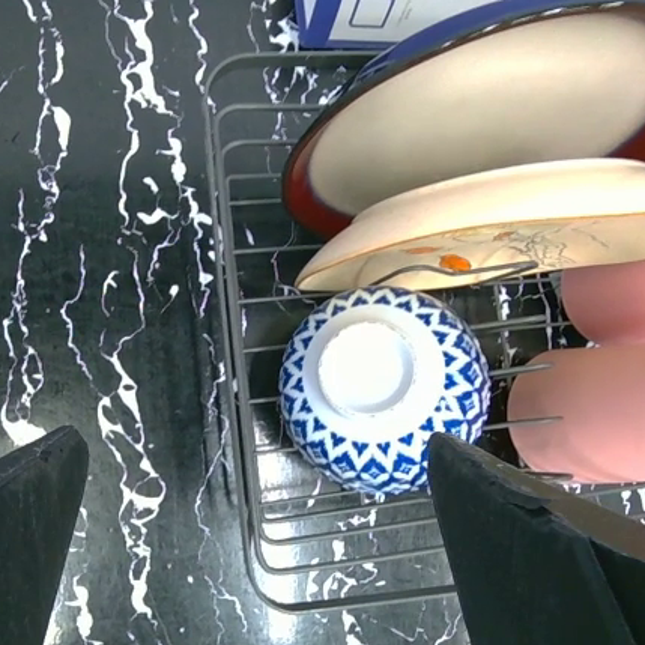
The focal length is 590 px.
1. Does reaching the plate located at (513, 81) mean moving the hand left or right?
Right
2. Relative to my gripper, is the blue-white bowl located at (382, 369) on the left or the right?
Right
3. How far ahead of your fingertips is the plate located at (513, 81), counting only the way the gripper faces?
Approximately 16.3 cm
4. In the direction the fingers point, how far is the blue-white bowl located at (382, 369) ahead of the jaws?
Approximately 9.7 cm
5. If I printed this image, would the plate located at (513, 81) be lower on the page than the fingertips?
No
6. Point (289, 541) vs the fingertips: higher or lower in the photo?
Lower
